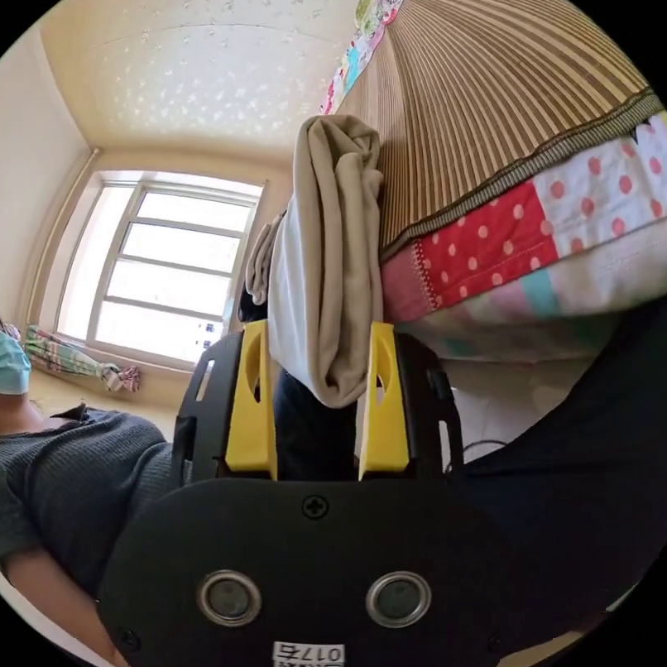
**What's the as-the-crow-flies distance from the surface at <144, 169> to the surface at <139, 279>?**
roughly 107.7 cm

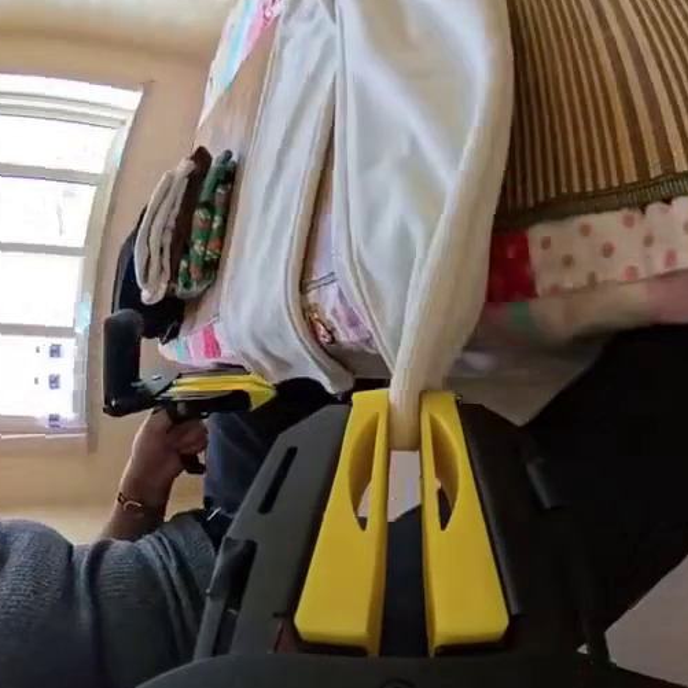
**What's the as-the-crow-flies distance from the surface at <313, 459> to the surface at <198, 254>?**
roughly 73.4 cm

